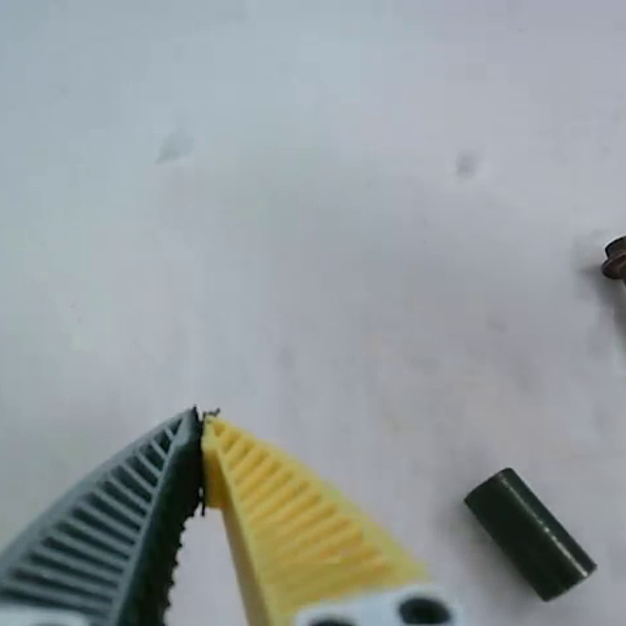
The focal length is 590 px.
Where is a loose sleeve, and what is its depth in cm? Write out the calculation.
Location: (530, 534)
Edge pixels: (506, 553), (552, 515)
Apparent span = sqrt((552 - 506)^2 + (553 - 515)^2) = 60 px
Real span ≈ 1.7 cm
Depth = focal length * real span / apparent span = 590 * 1.7 / 60 = 16.7 cm
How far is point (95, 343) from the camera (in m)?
0.23
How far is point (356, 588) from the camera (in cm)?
8.3
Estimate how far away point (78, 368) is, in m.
0.23
